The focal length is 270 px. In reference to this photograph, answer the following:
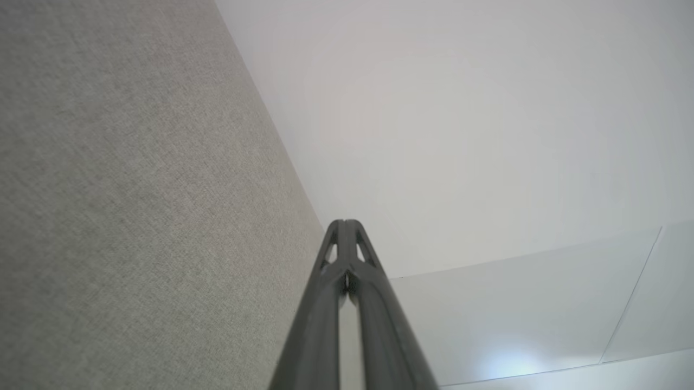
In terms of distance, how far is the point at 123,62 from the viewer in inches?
7.01

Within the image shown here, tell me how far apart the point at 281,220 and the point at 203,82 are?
175 mm

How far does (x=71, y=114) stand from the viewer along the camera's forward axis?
0.14m

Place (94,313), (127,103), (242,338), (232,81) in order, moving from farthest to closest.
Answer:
(232,81), (242,338), (127,103), (94,313)

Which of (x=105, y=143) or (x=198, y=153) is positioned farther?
(x=198, y=153)

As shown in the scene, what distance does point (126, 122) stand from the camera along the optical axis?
168mm

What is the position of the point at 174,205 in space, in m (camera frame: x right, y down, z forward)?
(-0.119, 0.013, 0.188)

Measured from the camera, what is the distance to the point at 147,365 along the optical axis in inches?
5.79

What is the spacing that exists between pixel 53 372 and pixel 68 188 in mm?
85

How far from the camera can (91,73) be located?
0.15 meters

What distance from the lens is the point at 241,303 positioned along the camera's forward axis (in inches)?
9.00

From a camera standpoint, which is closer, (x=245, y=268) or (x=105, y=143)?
(x=105, y=143)

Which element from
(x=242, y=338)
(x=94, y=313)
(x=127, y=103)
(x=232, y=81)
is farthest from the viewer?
(x=232, y=81)

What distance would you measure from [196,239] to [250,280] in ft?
0.23

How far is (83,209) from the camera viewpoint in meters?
0.13

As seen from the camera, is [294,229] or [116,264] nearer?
[116,264]

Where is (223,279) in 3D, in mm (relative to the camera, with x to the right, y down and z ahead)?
(-97, 76, 214)

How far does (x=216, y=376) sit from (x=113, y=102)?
0.20 m

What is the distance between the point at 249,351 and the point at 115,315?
12.0 centimetres

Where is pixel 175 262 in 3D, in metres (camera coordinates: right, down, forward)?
(-0.113, 0.052, 0.178)

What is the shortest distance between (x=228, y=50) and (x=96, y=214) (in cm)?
27.4

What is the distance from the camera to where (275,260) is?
29.6 centimetres

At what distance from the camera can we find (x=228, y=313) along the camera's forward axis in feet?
0.69
